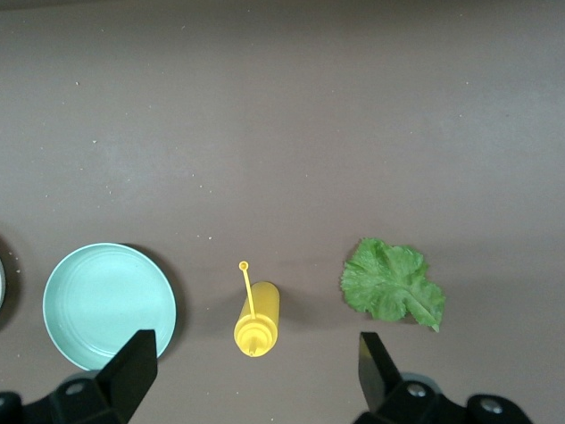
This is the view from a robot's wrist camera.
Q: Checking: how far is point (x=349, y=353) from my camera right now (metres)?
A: Around 0.515 m
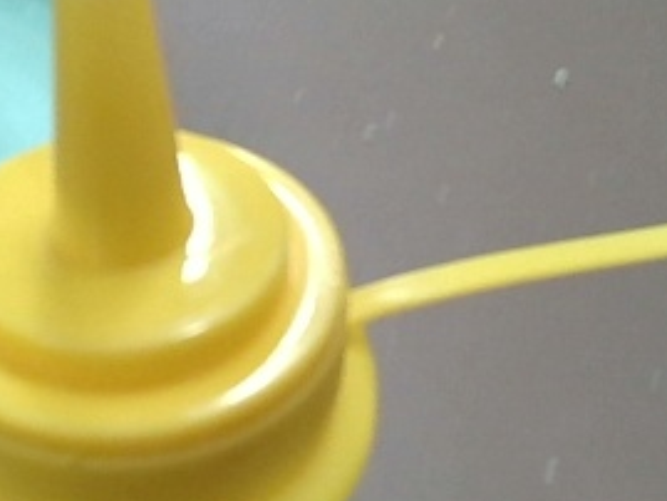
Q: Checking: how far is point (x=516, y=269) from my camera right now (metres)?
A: Around 0.299 m
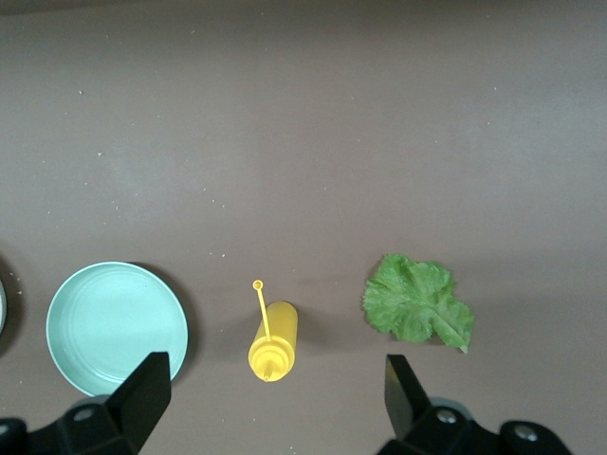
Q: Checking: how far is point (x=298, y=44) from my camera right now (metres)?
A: Around 0.488 m
